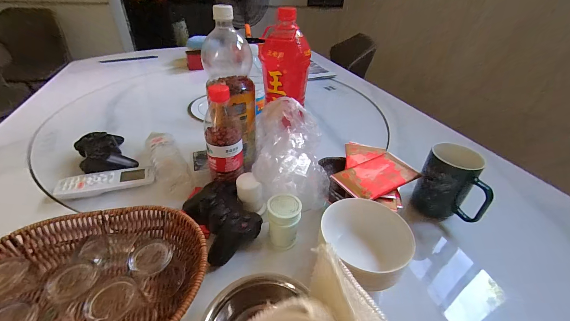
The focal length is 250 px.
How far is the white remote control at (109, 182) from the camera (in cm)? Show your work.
Opposite edges: (53, 190), (155, 176)
Physical size across the view ≈ 19.7 cm
Apparent size = sqrt((155 - 53)^2 + (190 - 176)^2) = 103 px
Distance from the camera = focal length * physical size / apparent size = 250 * 19.7 / 103 = 47.8 cm
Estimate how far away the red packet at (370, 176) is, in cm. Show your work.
Opposite edges: (331, 177), (420, 174)
Physical size across the view ≈ 15.1 cm
Apparent size = sqrt((420 - 331)^2 + (177 - 174)^2) = 89 px
Distance from the camera = focal length * physical size / apparent size = 250 * 15.1 / 89 = 42.4 cm
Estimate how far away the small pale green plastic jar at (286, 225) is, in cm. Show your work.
Opposite edges: (284, 193), (284, 249)
Physical size across the view ≈ 8.5 cm
Apparent size = 249 - 193 = 56 px
Distance from the camera = focal length * physical size / apparent size = 250 * 8.5 / 56 = 37.9 cm
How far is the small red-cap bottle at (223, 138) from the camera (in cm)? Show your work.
Opposite edges: (219, 83), (225, 180)
Physical size across the view ≈ 16.9 cm
Apparent size = sqrt((225 - 219)^2 + (180 - 83)^2) = 97 px
Distance from the camera = focal length * physical size / apparent size = 250 * 16.9 / 97 = 43.6 cm
